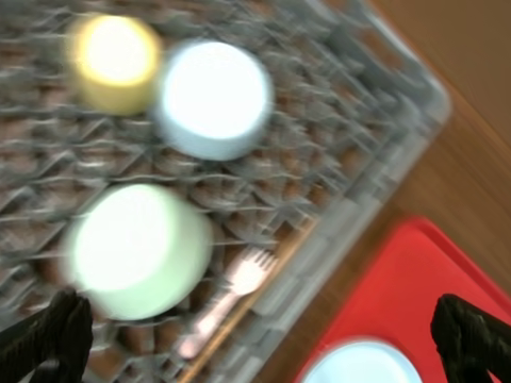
Operator: If the arm jogs its gripper a bit to the left in the camera image, does that move it toward or away from the yellow cup?
A: toward
B: away from
Robot: A
Operator: A crop window starts centred on the image; to move it farther from the yellow cup, should it slide left or right?
A: right
B: left
Robot: A
